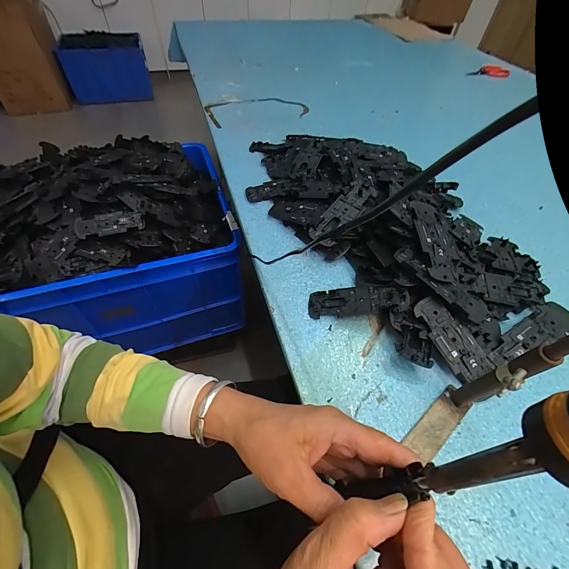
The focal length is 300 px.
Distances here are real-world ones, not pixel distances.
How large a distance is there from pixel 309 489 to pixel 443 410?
0.202 m

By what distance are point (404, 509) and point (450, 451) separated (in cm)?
17.6

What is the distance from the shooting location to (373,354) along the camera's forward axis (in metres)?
0.362

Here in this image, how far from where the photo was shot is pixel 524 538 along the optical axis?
26.0cm

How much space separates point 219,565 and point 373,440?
32.6 cm

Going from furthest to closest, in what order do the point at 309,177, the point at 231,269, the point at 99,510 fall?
the point at 231,269 > the point at 309,177 > the point at 99,510

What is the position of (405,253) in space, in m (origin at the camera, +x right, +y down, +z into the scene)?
(0.158, -0.041, 0.389)

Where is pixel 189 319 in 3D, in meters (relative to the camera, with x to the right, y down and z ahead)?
(-0.250, 0.091, 0.778)

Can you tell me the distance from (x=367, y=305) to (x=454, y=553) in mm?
251

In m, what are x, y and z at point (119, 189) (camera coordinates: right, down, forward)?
(-0.351, -0.202, 0.634)

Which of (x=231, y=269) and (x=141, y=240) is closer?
(x=141, y=240)

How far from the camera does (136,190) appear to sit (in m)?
0.638

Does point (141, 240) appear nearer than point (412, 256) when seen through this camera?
No

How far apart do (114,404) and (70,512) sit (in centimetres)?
13.1

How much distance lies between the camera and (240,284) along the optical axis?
0.766m

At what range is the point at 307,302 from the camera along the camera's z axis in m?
0.408

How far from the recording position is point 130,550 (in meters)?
0.308

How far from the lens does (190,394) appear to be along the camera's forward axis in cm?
25.2

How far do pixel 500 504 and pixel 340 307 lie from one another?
243 mm

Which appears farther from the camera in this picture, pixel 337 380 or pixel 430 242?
pixel 430 242

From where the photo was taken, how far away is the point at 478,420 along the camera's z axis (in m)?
0.320

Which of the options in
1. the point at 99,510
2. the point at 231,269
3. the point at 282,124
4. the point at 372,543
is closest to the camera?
the point at 372,543

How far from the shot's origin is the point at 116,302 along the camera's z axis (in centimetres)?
63.4
